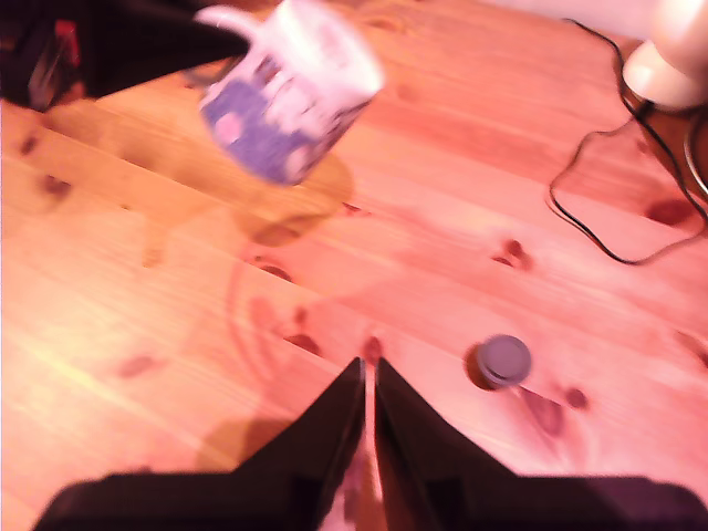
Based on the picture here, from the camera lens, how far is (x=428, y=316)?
40.2 cm

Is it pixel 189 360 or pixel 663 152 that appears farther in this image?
pixel 663 152

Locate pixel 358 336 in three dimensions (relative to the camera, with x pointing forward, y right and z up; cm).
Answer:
(39.8, -0.2, -5.8)

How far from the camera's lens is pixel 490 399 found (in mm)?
368

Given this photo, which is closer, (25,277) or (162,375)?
(162,375)

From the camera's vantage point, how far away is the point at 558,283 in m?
0.408

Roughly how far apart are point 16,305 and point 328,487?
456 millimetres

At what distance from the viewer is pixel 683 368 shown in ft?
1.207

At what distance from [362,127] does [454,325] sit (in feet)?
0.745

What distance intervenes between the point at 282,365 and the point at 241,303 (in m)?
0.066

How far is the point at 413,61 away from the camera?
54.5 cm

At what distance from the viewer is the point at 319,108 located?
28.0 cm

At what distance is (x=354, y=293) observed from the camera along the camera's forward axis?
0.417m

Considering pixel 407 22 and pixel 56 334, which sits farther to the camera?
pixel 407 22

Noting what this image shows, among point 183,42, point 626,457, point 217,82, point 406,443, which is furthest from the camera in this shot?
point 626,457

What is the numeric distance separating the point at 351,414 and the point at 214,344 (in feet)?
1.071

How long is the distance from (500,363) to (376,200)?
0.626ft

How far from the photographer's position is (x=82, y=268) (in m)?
0.446

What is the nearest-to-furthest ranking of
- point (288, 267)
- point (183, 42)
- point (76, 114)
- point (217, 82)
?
1. point (183, 42)
2. point (217, 82)
3. point (288, 267)
4. point (76, 114)

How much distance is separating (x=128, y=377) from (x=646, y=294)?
410 millimetres

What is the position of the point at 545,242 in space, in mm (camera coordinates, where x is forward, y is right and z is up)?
(427, 156, 18)

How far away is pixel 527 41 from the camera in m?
0.546

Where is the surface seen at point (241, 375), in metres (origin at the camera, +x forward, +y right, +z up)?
(0.389, -0.092, -0.086)
